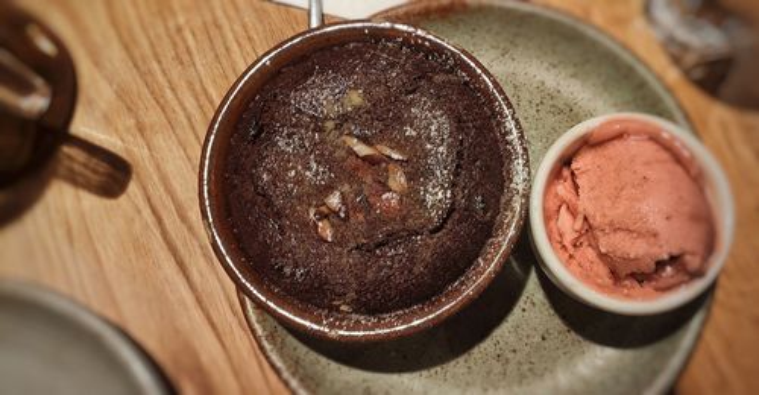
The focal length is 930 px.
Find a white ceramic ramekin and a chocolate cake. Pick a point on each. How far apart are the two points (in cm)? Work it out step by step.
White ceramic ramekin: pixel (585, 289), depth ≈ 34.5 cm
Chocolate cake: pixel (366, 176), depth ≈ 34.4 cm
Difference in the image plane ≈ 9.1 cm
Depth difference = 34.5 - 34.4 = 0.1 cm
Straight-line distance = √(difference in the image plane² + depth difference²) = √(9.1² + 0.1²) = 9.1 cm
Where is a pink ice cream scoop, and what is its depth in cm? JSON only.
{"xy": [630, 211], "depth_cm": 35.0}
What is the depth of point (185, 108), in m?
0.404
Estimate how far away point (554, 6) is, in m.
0.398
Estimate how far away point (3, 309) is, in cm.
39.4
